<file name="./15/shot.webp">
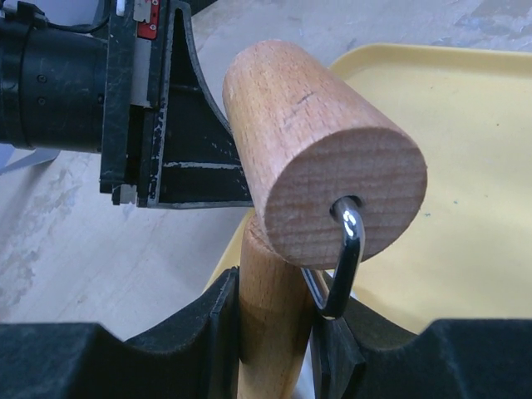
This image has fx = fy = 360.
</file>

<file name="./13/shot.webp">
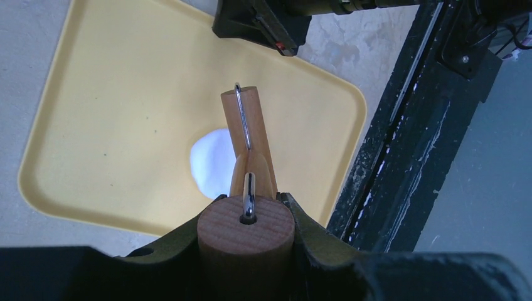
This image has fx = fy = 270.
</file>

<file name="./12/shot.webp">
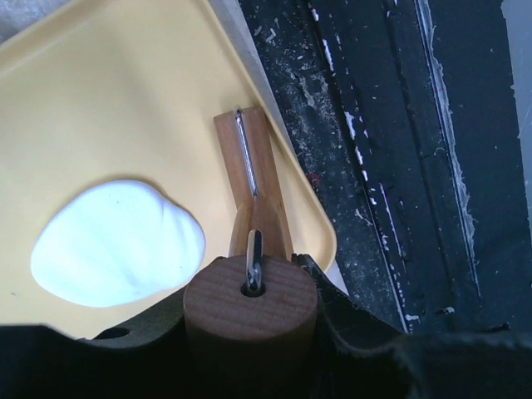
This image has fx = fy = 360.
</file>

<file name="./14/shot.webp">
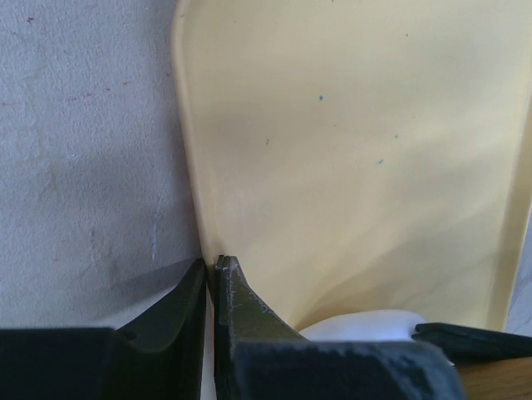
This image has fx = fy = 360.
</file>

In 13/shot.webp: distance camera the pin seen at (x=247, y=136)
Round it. 20 centimetres
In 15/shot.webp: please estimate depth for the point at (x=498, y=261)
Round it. 16 centimetres
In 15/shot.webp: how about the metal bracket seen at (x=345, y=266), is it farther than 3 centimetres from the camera Yep
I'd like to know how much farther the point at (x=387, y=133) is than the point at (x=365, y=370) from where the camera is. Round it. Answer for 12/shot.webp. 19 centimetres
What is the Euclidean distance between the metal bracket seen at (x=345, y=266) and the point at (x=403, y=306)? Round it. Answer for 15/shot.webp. 12 centimetres
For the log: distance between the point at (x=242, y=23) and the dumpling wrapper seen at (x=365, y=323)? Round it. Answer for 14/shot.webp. 16 centimetres
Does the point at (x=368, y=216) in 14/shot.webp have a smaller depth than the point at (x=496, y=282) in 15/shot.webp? Nope
